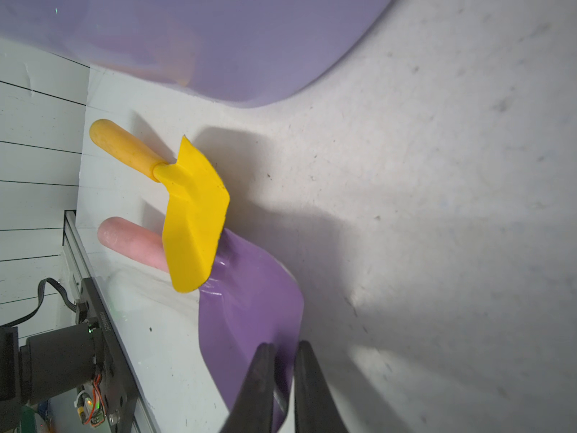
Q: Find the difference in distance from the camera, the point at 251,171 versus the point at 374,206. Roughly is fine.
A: Compared with the point at 374,206, the point at 251,171 is farther from the lens by 39 mm.
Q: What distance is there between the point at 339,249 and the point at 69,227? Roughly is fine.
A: distance from the point at 339,249 to the point at 69,227 is roughly 540 mm
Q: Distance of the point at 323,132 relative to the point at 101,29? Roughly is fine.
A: The distance separating the point at 101,29 and the point at 323,132 is roughly 74 mm.
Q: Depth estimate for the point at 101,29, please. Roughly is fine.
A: The point at 101,29 has a depth from the camera of 64 mm.
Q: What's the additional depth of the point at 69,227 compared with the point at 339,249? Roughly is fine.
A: The range offset of the point at 69,227 beyond the point at 339,249 is 338 mm.
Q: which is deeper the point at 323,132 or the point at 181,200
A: Comparing the point at 181,200 and the point at 323,132, the more distant object is the point at 181,200.
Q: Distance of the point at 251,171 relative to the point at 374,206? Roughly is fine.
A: Taking depth into account, the point at 374,206 and the point at 251,171 are 65 mm apart.
